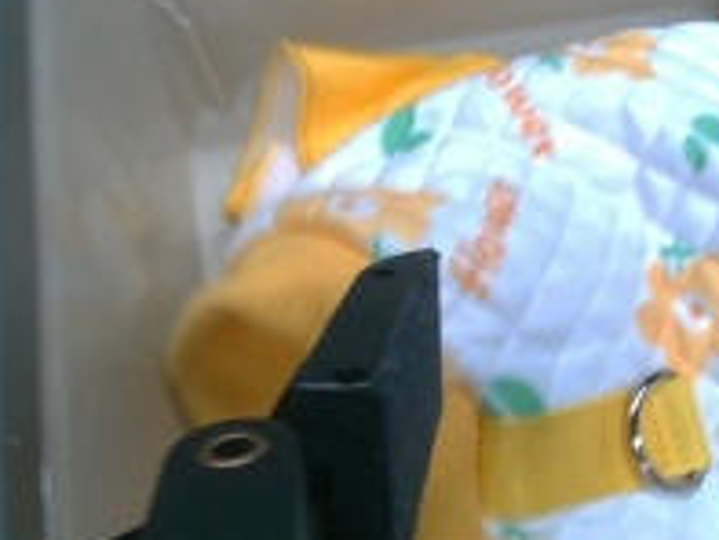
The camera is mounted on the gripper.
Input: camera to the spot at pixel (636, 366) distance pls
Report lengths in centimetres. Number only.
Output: 15.7
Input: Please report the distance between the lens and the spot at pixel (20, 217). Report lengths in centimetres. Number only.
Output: 12.2
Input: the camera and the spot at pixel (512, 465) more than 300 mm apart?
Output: Nope.
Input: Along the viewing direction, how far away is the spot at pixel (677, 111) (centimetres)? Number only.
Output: 16.5
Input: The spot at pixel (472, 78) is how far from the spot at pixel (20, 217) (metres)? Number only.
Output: 0.100
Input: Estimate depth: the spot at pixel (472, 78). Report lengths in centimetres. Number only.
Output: 18.0
